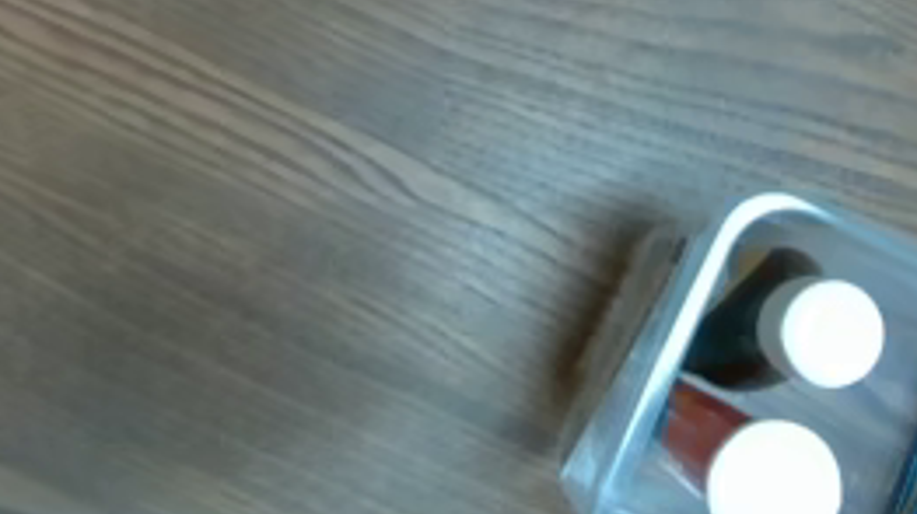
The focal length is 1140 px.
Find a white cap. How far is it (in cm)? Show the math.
Position in the image: (775, 473)
Edge pixels: (708, 489), (841, 489)
Apparent size = 841 - 708 = 133 px
Physical size ≈ 3.4 cm
Distance from the camera = focal length · physical size / apparent size = 1140 · 3.4 / 133 = 29.1 cm
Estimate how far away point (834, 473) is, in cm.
28.5
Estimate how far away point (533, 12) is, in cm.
42.1
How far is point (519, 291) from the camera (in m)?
0.418
